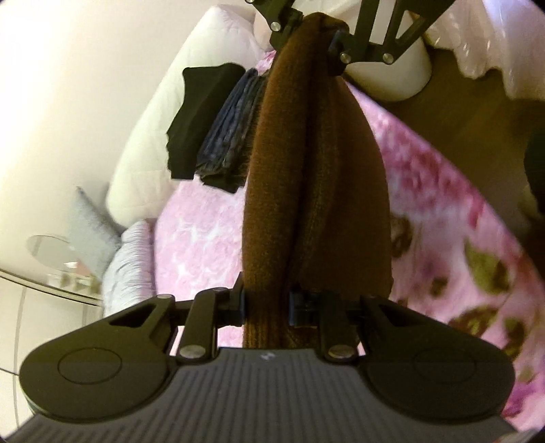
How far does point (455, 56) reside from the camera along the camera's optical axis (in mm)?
635

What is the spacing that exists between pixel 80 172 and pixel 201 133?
0.903m

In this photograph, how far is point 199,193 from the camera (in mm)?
825

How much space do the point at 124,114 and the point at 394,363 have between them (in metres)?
1.182

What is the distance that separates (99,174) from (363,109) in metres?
1.201

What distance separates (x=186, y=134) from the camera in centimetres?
55.6

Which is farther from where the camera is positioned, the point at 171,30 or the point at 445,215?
the point at 171,30

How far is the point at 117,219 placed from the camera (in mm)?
1039

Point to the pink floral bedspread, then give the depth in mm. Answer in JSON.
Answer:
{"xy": [201, 245], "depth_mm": 705}

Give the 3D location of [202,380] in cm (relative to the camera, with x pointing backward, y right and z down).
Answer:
(-4.8, -1.5, 3.8)

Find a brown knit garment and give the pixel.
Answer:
[317, 191]

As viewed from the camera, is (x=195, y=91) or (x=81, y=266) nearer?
(x=195, y=91)

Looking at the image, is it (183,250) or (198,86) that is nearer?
(198,86)

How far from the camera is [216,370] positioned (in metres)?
0.052

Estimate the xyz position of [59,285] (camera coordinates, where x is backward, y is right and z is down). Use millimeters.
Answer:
(-1392, -1600, 518)

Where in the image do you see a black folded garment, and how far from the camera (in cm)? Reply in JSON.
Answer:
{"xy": [201, 119], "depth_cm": 55.4}

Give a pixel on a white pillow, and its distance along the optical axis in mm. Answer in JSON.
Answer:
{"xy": [150, 136], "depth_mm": 860}

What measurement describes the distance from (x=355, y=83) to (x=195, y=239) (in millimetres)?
796

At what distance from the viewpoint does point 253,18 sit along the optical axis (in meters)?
0.774

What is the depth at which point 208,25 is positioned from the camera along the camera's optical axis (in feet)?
2.194

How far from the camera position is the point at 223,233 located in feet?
2.073
